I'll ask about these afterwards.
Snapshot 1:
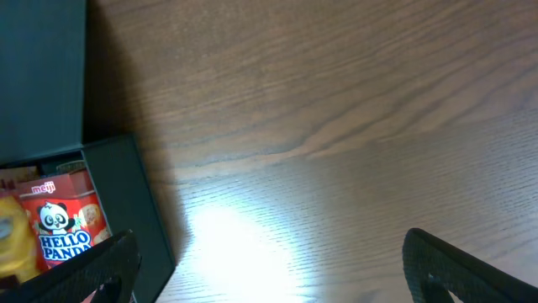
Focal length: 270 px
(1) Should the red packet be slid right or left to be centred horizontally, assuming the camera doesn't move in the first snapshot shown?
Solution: Right.
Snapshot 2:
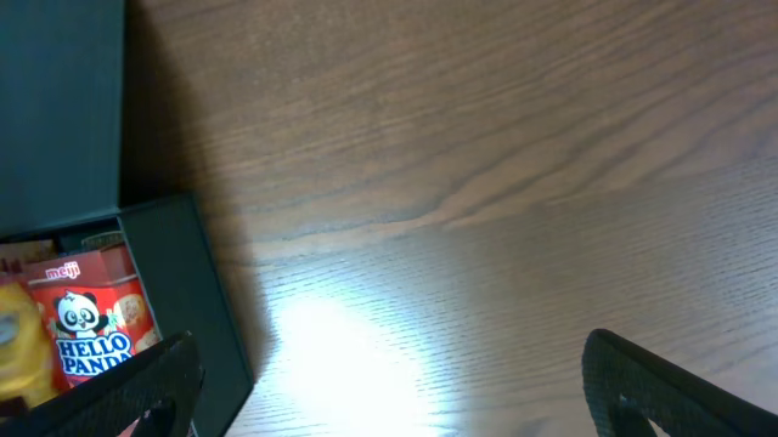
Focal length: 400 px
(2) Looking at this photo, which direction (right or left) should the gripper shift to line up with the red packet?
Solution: Left.
